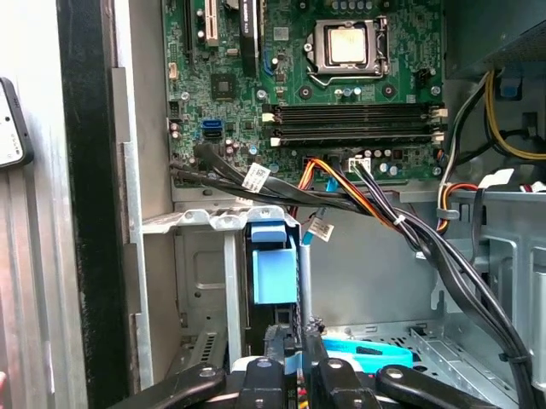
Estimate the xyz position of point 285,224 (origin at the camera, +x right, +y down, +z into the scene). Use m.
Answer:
(0.006, 0.008, 0.166)

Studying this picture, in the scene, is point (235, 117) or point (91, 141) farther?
point (235, 117)

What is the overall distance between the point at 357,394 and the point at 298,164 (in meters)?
0.226

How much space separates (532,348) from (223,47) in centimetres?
30.0

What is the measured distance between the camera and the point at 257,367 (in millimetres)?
108

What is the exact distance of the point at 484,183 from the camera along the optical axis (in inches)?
9.77

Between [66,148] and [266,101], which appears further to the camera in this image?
[266,101]

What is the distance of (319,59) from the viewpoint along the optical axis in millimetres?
291

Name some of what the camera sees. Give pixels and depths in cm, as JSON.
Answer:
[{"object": "motherboard", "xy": [341, 95], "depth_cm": 29.7}]

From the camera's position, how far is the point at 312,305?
328 millimetres

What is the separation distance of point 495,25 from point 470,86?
7.3 cm

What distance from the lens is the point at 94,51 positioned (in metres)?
0.136

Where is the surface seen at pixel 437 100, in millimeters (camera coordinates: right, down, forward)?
(148, -98, 302)

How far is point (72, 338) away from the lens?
0.316m

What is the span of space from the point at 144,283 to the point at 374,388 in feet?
0.337

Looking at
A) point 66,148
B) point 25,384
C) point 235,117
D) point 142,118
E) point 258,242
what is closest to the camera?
point 66,148

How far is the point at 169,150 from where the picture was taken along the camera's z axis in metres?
0.292

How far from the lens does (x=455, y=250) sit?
0.781 ft
